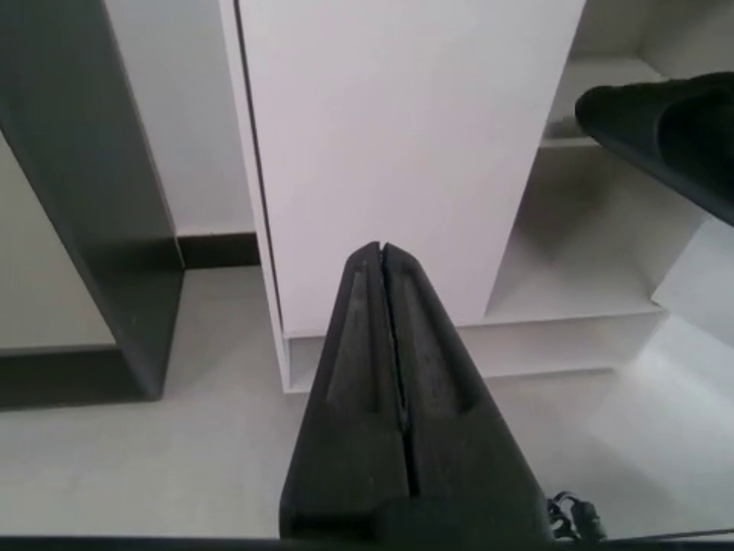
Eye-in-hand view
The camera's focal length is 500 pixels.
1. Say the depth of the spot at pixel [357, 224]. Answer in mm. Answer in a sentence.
The depth is 329 millimetres.
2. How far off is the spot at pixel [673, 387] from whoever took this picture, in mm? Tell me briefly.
Roughly 507 millimetres from the viewpoint.
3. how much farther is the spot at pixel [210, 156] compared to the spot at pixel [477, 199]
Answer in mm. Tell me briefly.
Roughly 160 millimetres.
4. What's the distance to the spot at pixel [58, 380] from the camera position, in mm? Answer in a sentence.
I'd estimate 446 millimetres.
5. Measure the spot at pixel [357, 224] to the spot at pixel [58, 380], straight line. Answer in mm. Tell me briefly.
Estimated: 330 millimetres.
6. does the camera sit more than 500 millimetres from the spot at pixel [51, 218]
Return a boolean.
false
